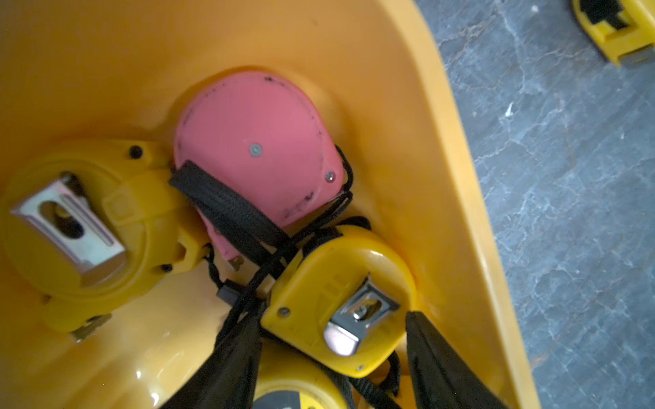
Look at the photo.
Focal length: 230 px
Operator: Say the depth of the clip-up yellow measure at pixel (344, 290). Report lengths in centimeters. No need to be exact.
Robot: 9 cm
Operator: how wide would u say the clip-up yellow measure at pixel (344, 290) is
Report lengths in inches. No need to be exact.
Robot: 2 in
